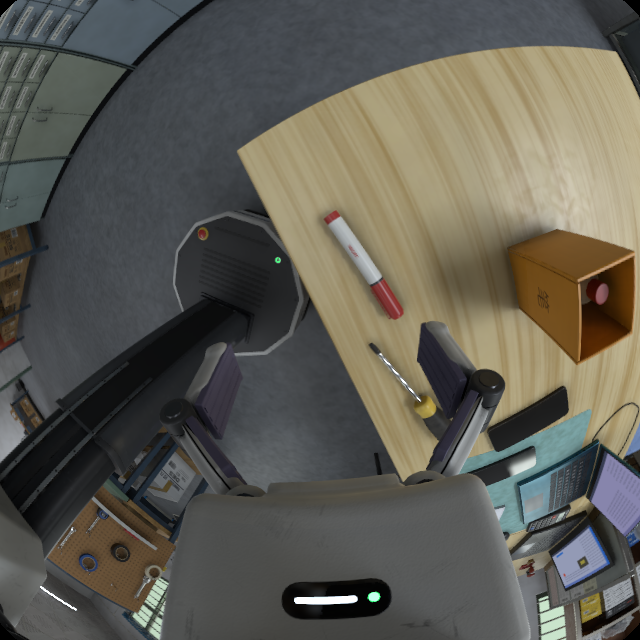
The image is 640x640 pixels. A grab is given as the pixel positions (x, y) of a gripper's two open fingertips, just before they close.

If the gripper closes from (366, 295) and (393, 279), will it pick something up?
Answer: Yes

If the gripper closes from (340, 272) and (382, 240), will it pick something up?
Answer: Yes

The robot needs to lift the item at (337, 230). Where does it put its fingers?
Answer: [[352, 273], [381, 255]]

